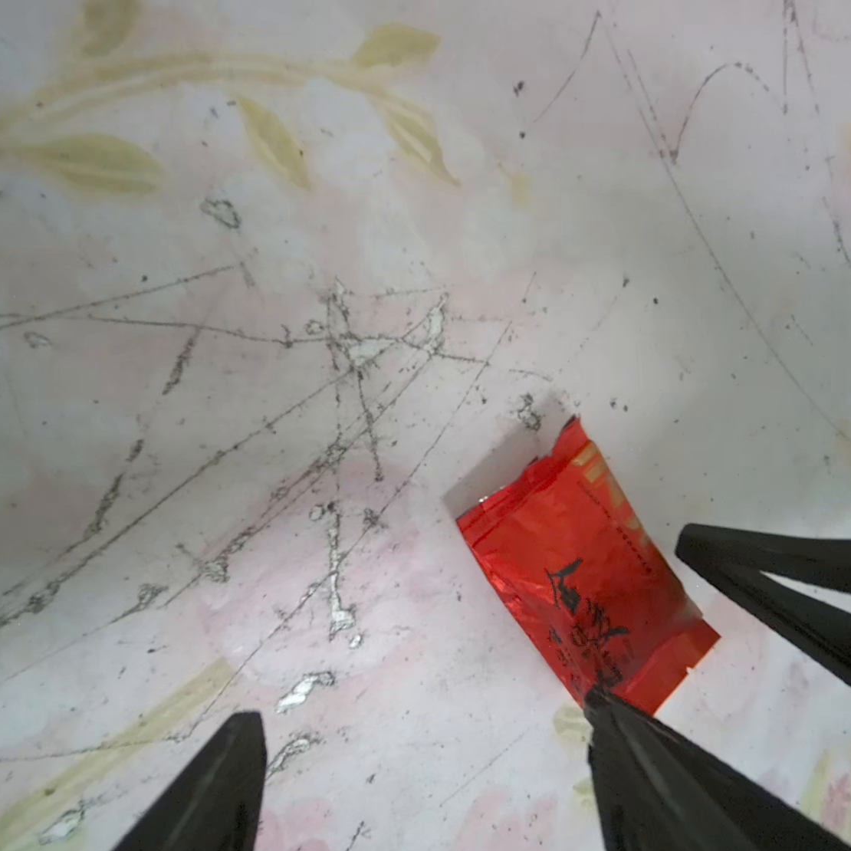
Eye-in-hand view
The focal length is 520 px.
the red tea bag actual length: 8.5 cm
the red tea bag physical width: 5.0 cm
